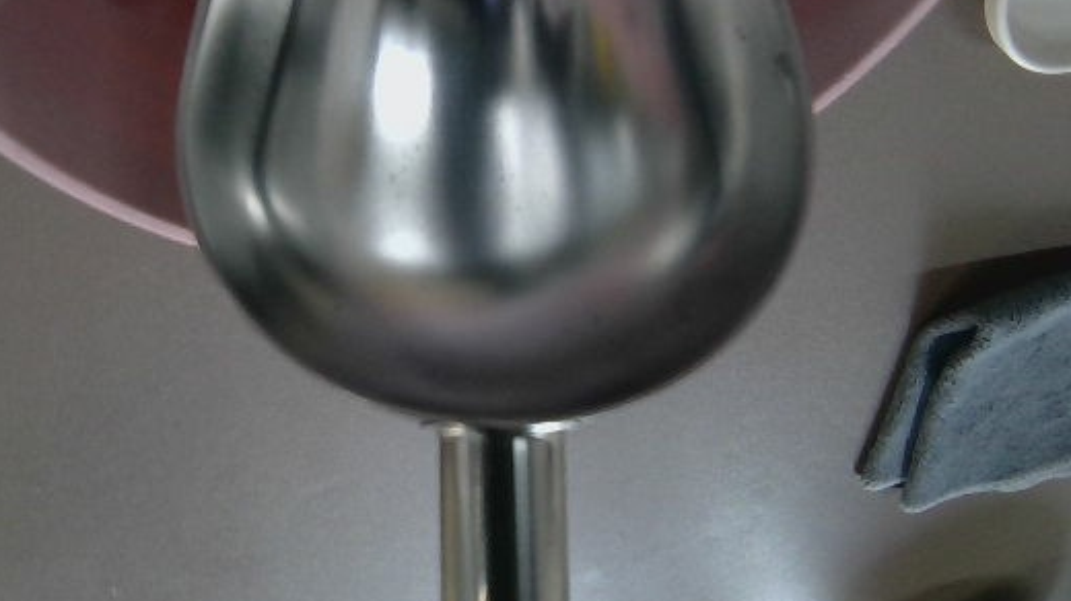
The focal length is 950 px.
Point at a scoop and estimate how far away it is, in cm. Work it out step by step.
Position in the image: (495, 114)
Edges: (218, 268), (778, 272)
Apparent size = √((778 - 218)² + (272 - 268)²) = 560 px
Real size ≈ 8.8 cm
Depth = focal length × real size / apparent size = 950 × 8.8 / 560 = 14.9 cm
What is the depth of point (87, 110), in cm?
17.5
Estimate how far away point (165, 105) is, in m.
0.187
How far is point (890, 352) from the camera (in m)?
0.376
